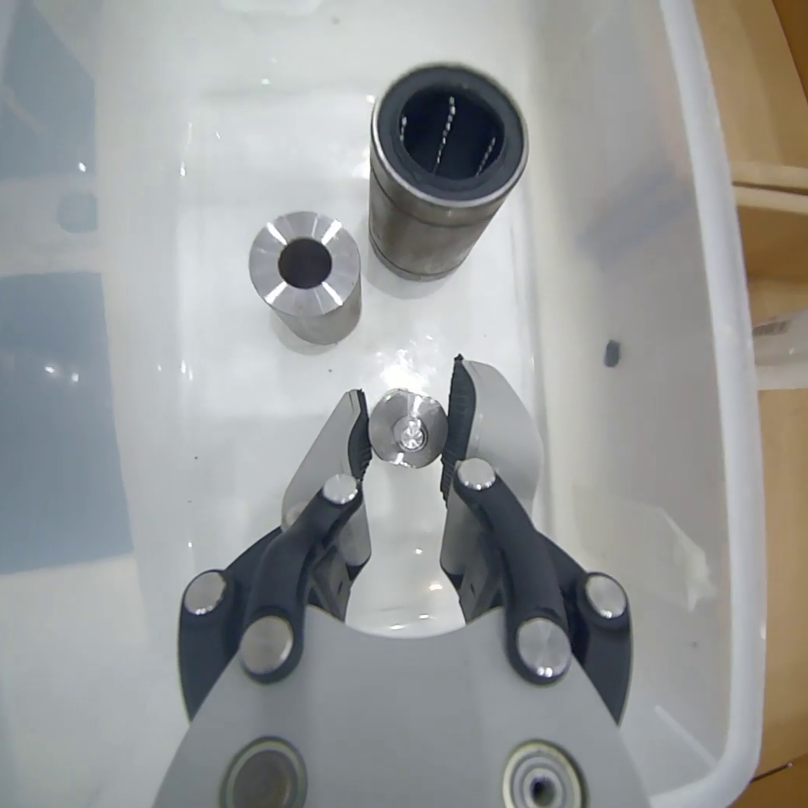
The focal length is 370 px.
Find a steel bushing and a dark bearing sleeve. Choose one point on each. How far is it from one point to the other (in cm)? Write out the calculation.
Steel bushing: at (305, 287), depth ≈ 13.3 cm
Dark bearing sleeve: at (435, 201), depth ≈ 11.3 cm
Gap in the image plane ≈ 5.1 cm
Depth gap = 13.3 - 11.3 = 2.0 cm
Straight-line distance = √(gap in the image plane² + depth gap²) = √(5.1² + 2.0²) = 5.5 cm
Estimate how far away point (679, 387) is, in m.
0.106
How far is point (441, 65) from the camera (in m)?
0.116
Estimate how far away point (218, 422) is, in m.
0.169
